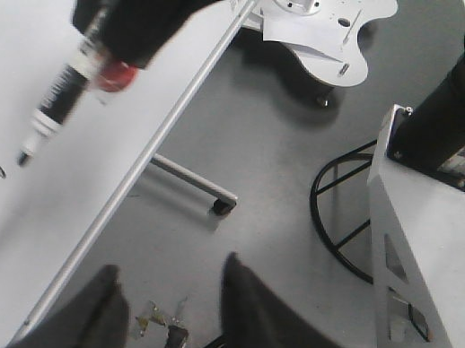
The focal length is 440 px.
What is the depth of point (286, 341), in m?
0.084
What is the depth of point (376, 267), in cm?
52.4
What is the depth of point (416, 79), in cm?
187.2
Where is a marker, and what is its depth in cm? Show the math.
Pixel: (91, 57)
Endpoints: (21, 166), (99, 43)
Apparent size = sqrt((99 - 21)**2 + (166 - 43)**2) = 146 px
Physical size ~ 8.0 cm
Depth = focal length * physical size / apparent size = 440 * 8.0 / 146 = 24.1 cm
